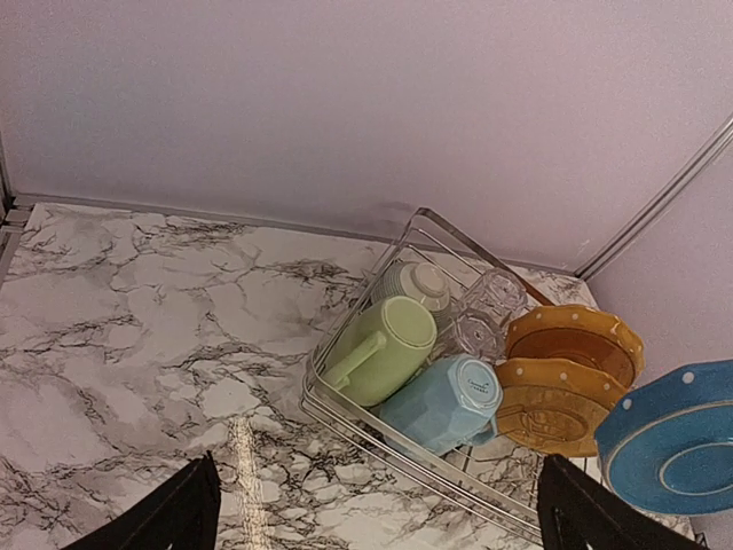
The distance of the rack at x=378, y=441 from the pale green cup at x=389, y=347 is about 5 in.
When the pale green bowl at x=417, y=281 and the light blue mug at x=446, y=403 are compared by camera distance, the farther is the pale green bowl.
From the lens, the rack at x=378, y=441 is about 14 in away.
The surface at x=314, y=144 lies at roughly 18 in from the camera.
Of the two, the pale green cup at x=389, y=347 and the surface at x=339, y=316, the farther is the surface at x=339, y=316.
The estimated depth of the surface at x=325, y=24 from the camera is 13 in.
